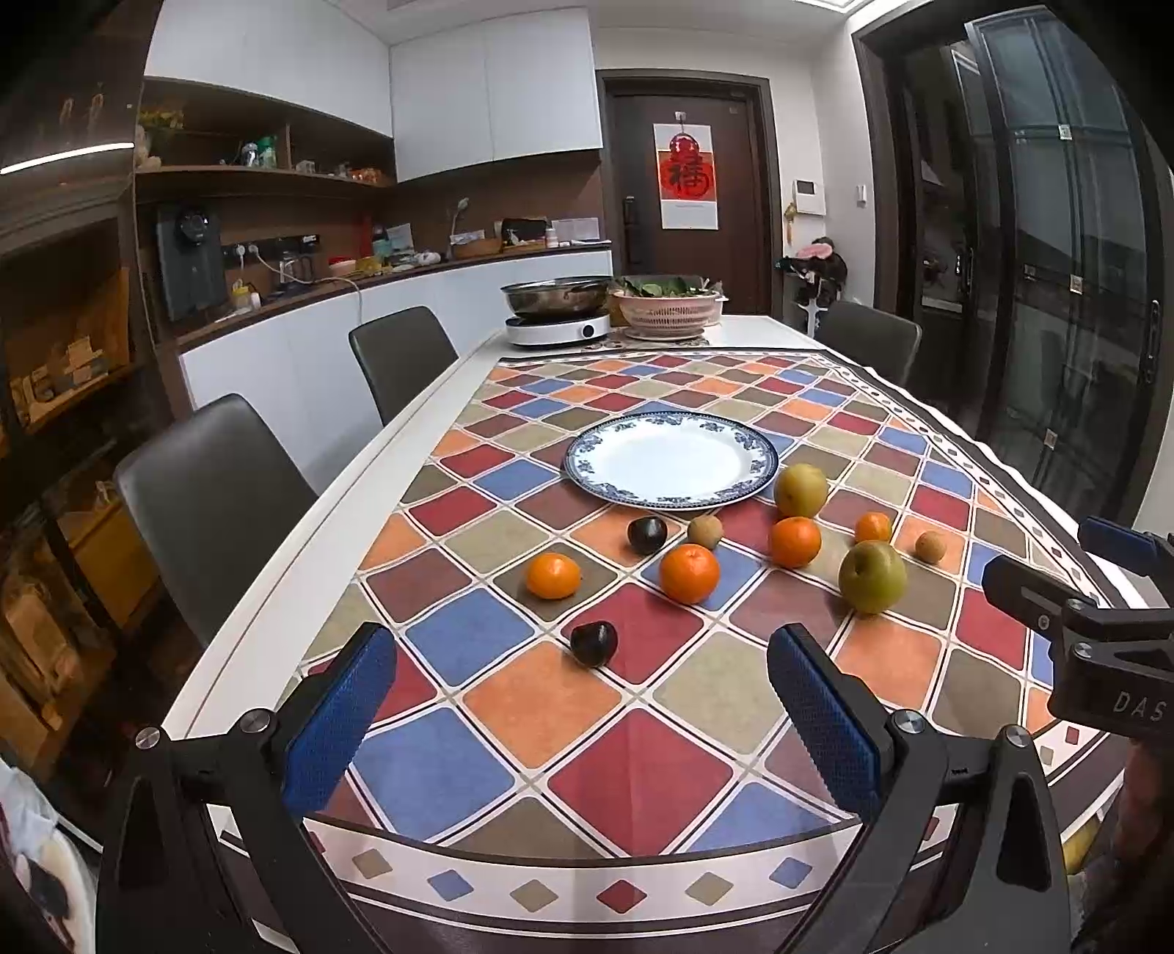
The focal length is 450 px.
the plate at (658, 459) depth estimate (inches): 18.5
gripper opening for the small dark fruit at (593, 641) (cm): 2.7
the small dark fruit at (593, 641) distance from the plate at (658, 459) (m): 0.264
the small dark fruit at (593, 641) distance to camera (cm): 24.8
